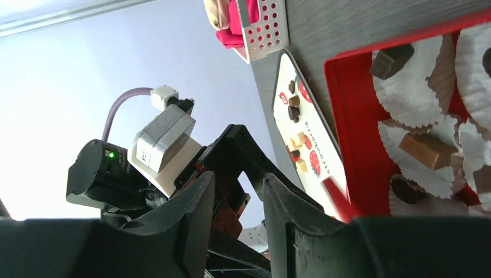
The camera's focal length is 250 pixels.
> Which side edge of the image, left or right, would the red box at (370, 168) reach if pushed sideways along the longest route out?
Left
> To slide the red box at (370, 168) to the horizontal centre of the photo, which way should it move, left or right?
Left
